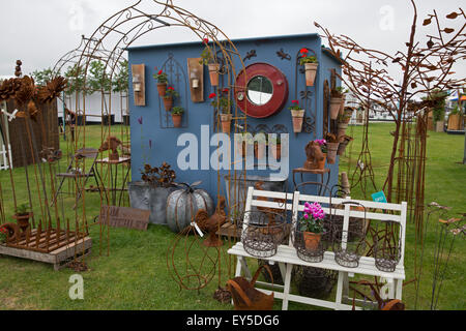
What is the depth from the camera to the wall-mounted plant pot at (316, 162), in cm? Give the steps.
Opposite edges: (304, 162), (325, 162)
Real span across the view ≈ 28.9 cm
Apparent span = 325 − 304 = 21 px
Focal length ≈ 360 px
Depth = focal length × real span / apparent span = 360 × 28.9 / 21 = 495.4 cm
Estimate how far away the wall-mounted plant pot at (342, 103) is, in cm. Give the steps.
Opposite edges: (344, 94), (340, 114)
Real span across the view ≈ 33.5 cm
Apparent span = √((344 − 340)² + (114 − 94)²) = 20 px
Depth = focal length × real span / apparent span = 360 × 33.5 / 20 = 603.0 cm
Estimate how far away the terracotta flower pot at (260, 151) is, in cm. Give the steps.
Opposite edges: (257, 142), (257, 158)
Real span across the view ≈ 25.5 cm
Apparent span = 158 − 142 = 16 px
Depth = focal length × real span / apparent span = 360 × 25.5 / 16 = 573.8 cm
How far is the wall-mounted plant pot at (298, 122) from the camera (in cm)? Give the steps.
Opposite edges: (297, 109), (297, 133)
Real span across the view ≈ 34.1 cm
Apparent span = 133 − 109 = 24 px
Depth = focal length × real span / apparent span = 360 × 34.1 / 24 = 511.5 cm
